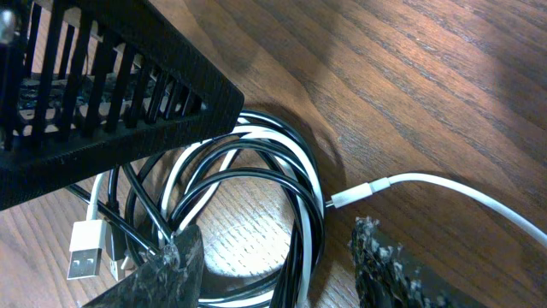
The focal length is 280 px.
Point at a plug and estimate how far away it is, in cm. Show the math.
Location: (86, 248)
Endpoints: (84, 277), (89, 220)
Size in the image = √((89 - 84)² + (277 - 220)²) = 57 px
Real size ≈ 2.7 cm
Distance from the camera = focal length × real size / size in the image = 280 × 2.7 / 57 = 13.3 cm
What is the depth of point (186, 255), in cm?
8.1
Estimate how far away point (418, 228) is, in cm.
11.3
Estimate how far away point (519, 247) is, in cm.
10.1
